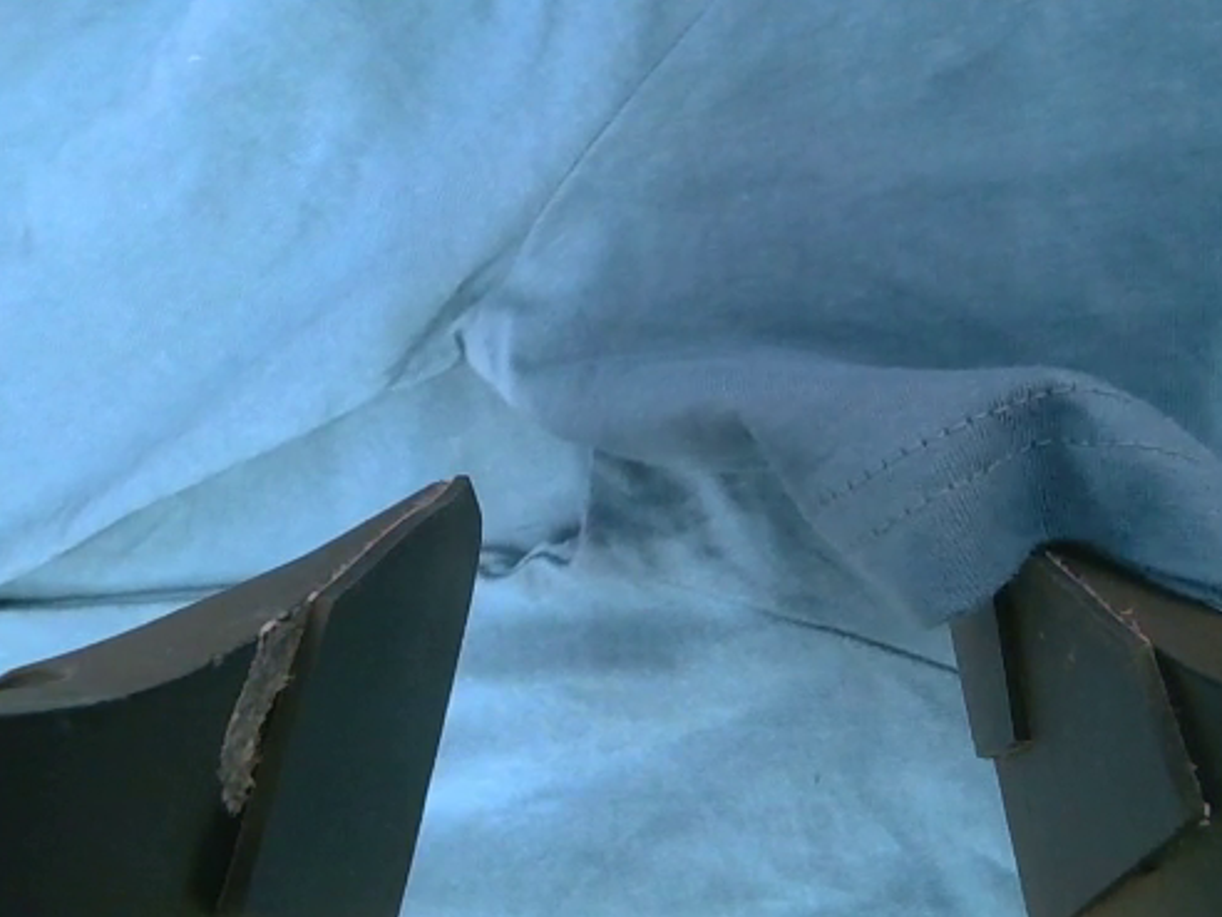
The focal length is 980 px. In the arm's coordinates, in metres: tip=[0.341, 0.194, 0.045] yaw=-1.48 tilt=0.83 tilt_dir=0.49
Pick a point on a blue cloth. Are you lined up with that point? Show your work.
Blue cloth: at (853, 202)
Where the gripper would land if lowered straight down: (753, 490)
Error right in the image ≈ 0.015 m
Error up in the image ≈ 0.049 m
Image right, in the arm's axes = (cos(yaw), sin(yaw)) = (cos(-1.48), sin(-1.48)) = (0.091, -0.996)
Image up, in the arm's axes = (-sin(yaw), cos(yaw)) = (0.996, 0.091)
Move = error right × image right + error up × image up = 0.015 × (0.091, -0.996) + 0.049 × (0.996, 0.091) = (0.050, -0.010) m
New position = tip + move = (0.341, 0.194) + (0.050, -0.010) = (0.391, 0.184) m
Distance to move = √(0.050² + (-0.010)²) = 0.051 m
Lined up (within 0.02 m)? 0.051 ≥ 0.02, so no
